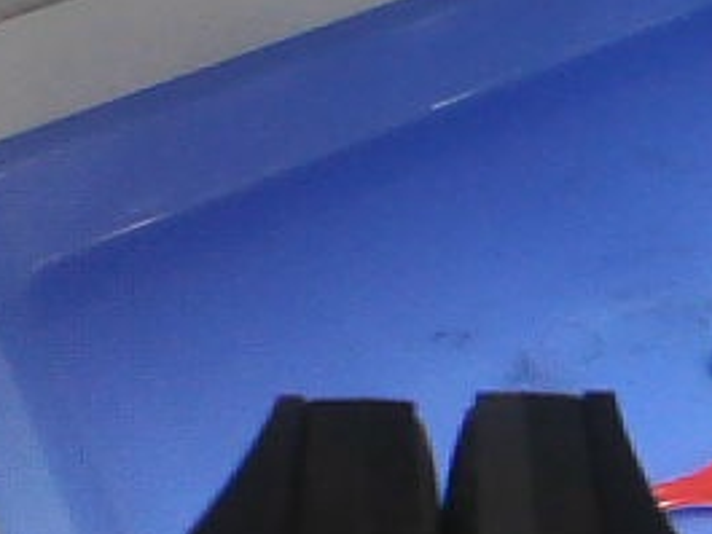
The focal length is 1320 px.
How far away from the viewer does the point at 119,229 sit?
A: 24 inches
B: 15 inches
B
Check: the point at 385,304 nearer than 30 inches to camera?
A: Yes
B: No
A
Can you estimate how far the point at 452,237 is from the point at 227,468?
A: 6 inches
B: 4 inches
B
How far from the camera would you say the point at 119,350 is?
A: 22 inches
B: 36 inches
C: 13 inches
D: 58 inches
C
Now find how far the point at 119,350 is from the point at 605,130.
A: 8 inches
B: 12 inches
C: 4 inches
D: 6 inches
D
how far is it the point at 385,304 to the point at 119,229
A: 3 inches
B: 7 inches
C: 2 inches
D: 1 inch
A
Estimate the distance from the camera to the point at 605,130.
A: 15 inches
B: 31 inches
A
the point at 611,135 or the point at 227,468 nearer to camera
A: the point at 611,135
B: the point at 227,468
B
